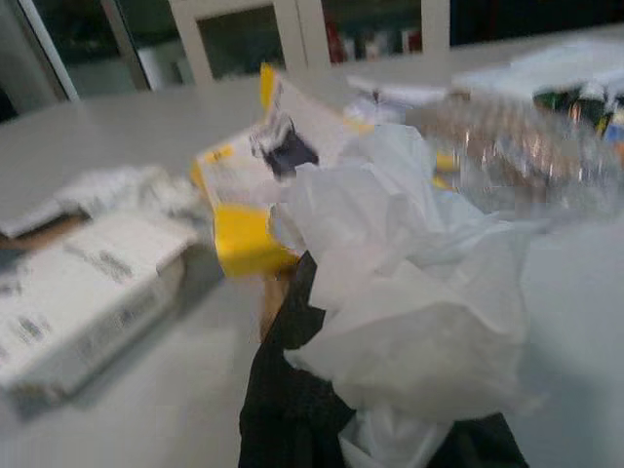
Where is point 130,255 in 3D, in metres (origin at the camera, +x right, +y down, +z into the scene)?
(-0.088, 0.010, 0.189)

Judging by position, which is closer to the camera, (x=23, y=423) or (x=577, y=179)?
(x=23, y=423)

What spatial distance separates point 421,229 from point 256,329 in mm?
123

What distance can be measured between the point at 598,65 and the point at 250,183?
0.949 ft

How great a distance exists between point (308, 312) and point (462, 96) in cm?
28.8

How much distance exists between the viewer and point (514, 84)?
0.304 meters

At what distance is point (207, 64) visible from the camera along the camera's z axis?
1.130 meters

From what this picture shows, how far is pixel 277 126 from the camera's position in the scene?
28.9 centimetres

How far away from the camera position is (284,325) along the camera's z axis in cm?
7.1

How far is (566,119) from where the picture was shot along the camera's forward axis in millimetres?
228

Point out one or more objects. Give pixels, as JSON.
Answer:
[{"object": "crumpled white tissue", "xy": [409, 293]}]

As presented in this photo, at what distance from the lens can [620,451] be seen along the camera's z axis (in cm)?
10.9

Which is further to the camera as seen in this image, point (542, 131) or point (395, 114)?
point (395, 114)

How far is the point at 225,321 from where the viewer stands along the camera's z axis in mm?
181

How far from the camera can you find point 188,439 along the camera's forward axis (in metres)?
0.135

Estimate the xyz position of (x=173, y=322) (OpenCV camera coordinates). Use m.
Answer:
(-0.066, 0.041, 0.188)

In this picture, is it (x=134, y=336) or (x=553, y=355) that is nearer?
(x=553, y=355)

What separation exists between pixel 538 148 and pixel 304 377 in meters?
0.189
